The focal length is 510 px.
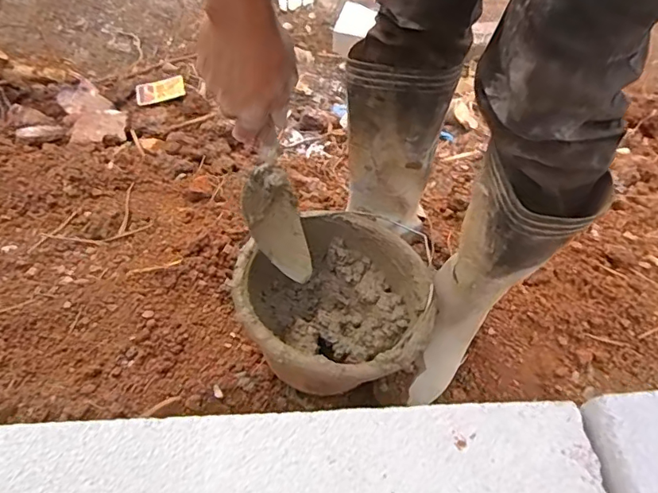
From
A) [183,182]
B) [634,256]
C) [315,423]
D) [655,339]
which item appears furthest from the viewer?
[183,182]

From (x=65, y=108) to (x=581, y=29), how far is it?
1265 millimetres

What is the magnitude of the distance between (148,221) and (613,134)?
77.5cm

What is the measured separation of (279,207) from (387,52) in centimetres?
23.7

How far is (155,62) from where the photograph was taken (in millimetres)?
1419

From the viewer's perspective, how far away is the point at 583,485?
0.18m

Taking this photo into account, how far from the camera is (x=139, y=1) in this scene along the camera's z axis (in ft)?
5.15

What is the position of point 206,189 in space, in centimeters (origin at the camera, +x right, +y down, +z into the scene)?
(-24.5, -11.3, 101.6)

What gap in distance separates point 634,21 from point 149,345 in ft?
2.24

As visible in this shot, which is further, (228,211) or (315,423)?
(228,211)

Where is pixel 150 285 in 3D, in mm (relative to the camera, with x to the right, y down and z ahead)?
(-285, 63, 814)

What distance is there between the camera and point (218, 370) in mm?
722

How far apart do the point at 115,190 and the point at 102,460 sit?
3.121 ft

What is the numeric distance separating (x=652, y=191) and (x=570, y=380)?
19.51 inches

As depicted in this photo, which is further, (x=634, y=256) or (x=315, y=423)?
(x=634, y=256)

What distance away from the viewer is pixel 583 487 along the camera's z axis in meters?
0.18

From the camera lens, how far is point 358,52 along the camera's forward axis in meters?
0.66

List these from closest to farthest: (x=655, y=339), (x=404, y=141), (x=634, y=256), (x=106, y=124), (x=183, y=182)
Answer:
(x=404, y=141), (x=655, y=339), (x=634, y=256), (x=183, y=182), (x=106, y=124)

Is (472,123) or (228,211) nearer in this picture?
(228,211)

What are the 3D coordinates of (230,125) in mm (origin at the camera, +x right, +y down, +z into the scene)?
(-235, -290, 1222)

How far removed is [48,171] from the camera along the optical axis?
1036 millimetres

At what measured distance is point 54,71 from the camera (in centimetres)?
128.3

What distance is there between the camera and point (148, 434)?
18.0 centimetres
